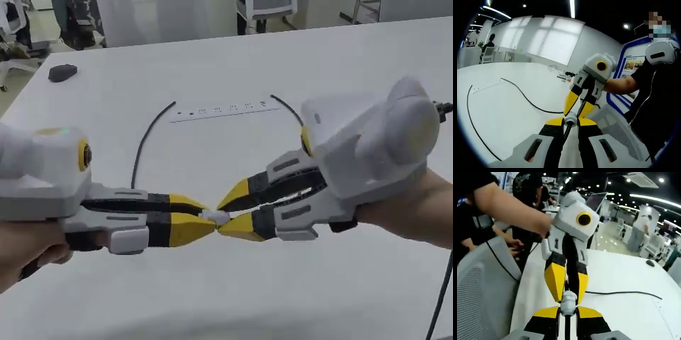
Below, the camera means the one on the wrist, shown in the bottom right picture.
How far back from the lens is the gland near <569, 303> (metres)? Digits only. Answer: 0.110
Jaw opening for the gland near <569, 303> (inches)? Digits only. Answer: 0.6
